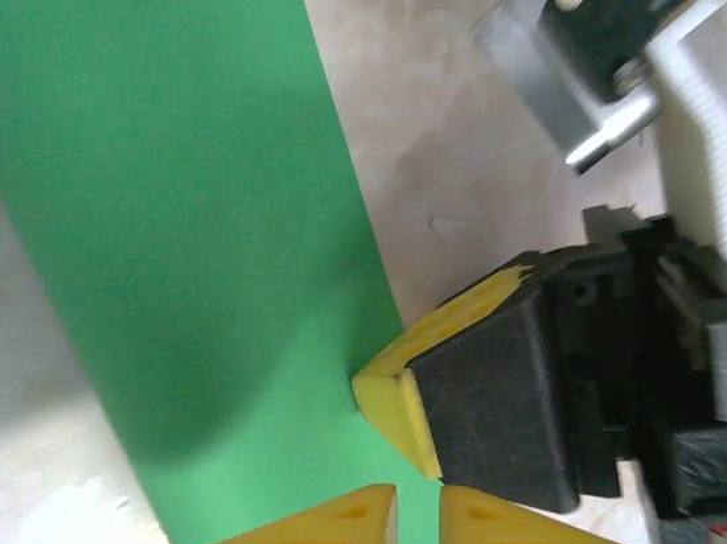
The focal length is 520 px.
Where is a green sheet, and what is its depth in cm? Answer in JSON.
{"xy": [180, 194], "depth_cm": 13.3}
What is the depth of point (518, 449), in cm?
12.9
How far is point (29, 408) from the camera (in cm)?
12.1
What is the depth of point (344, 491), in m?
0.17
